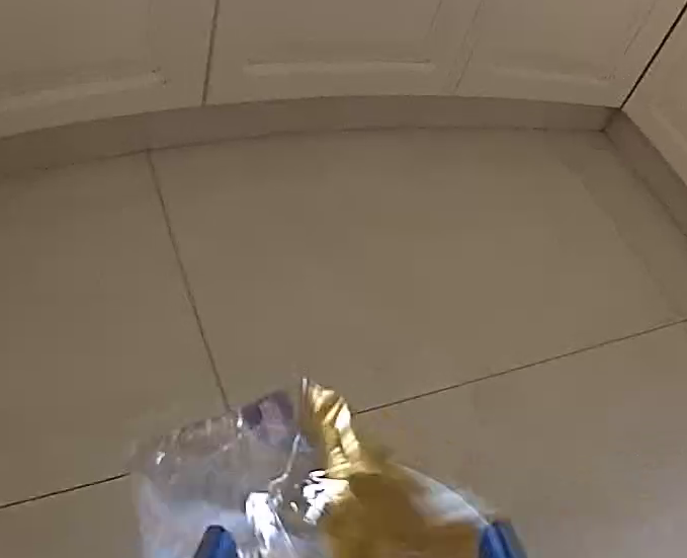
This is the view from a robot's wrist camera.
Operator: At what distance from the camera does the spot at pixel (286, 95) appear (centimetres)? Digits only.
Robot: 90.6
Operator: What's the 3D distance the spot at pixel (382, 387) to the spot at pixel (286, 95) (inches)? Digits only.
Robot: 18.1
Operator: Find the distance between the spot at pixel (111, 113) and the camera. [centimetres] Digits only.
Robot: 79.9
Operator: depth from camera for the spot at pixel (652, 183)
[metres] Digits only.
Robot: 1.179
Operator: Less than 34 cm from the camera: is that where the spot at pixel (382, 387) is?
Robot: No.
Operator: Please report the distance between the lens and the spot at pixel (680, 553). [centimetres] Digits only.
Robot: 68.1
